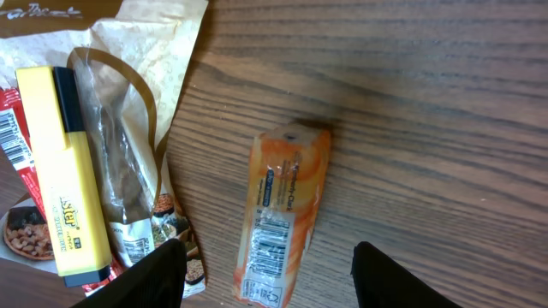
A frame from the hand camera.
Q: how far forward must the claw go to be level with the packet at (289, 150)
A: 0.020 metres along the approach axis.
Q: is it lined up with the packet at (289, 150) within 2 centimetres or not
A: nope
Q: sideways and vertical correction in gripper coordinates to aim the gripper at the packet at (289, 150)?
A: Move 0.007 metres right and 0.030 metres up.
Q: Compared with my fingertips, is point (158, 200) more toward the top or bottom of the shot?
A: Point (158, 200) is closer to the top edge than the fingertips.
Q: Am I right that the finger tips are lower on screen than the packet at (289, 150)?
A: Yep.
